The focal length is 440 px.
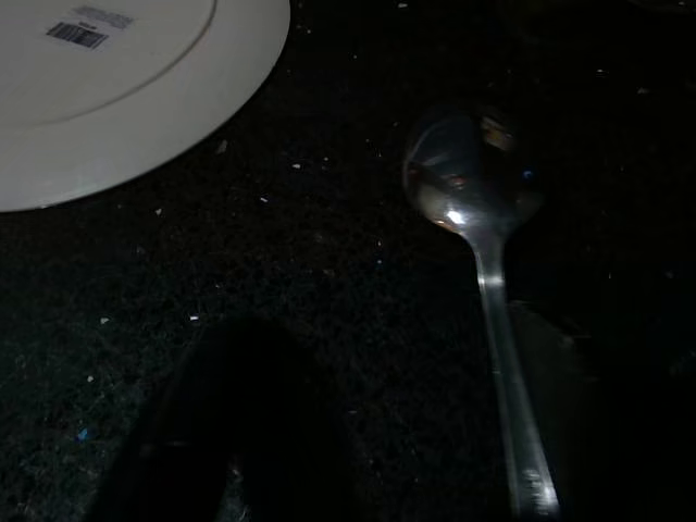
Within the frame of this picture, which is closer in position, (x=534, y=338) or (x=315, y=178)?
(x=534, y=338)

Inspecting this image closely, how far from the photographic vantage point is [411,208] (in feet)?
0.43

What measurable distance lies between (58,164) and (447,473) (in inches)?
5.80

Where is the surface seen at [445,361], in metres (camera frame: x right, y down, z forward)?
(0.024, 0.027, 0.108)

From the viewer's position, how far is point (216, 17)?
0.18 metres

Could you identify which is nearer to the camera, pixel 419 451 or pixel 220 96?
pixel 419 451

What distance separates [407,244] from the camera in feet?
0.41

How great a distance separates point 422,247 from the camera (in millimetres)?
125

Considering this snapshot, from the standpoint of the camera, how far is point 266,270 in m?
0.12

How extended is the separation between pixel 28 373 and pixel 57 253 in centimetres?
3.5

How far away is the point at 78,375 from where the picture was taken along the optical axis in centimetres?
10.9

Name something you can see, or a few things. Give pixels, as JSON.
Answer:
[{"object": "spoon", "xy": [484, 271]}]

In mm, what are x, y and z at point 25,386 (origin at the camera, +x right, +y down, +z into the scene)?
(-79, 33, 109)

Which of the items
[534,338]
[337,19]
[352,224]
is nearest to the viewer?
[534,338]

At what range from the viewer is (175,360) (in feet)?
0.36

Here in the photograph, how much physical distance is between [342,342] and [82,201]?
0.09 m

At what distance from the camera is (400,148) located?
145 millimetres

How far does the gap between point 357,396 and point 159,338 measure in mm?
53
